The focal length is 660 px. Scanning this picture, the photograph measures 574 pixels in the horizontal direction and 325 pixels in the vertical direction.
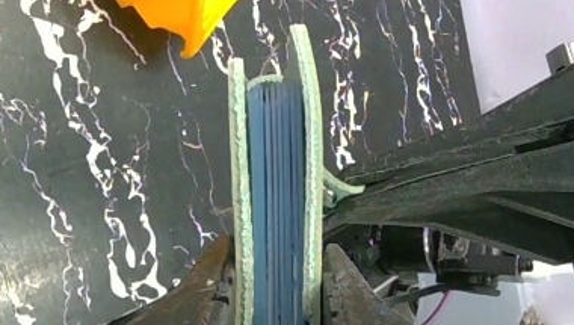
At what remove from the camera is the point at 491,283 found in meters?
0.534

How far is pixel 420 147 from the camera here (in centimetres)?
16.5

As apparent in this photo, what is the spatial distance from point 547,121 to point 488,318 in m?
0.675

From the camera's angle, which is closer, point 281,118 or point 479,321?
point 281,118

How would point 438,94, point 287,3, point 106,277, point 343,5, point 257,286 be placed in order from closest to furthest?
1. point 257,286
2. point 106,277
3. point 287,3
4. point 343,5
5. point 438,94

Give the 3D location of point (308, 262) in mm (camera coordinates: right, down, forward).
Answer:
(4, 18, 115)

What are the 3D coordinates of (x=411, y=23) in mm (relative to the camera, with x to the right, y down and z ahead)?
(133, -148, 698)

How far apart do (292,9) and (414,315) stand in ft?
1.081

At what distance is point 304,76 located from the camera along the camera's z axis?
0.123 m

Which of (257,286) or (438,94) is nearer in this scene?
(257,286)

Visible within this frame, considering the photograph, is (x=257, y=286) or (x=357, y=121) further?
(x=357, y=121)

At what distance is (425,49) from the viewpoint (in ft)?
2.346

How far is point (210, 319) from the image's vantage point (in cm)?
9.5

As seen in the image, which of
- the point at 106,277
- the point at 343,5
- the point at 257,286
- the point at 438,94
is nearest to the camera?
the point at 257,286

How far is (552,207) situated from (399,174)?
0.137 ft

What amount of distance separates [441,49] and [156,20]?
1.322 ft

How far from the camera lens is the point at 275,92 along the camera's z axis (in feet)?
0.401

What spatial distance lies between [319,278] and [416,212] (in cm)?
6.5

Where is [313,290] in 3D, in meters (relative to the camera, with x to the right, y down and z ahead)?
(0.005, 0.022, 0.114)

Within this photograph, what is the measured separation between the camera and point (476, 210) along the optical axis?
0.588ft

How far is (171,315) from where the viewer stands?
0.319 ft

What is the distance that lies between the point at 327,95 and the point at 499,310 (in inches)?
15.29

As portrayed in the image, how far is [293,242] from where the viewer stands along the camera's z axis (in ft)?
0.386
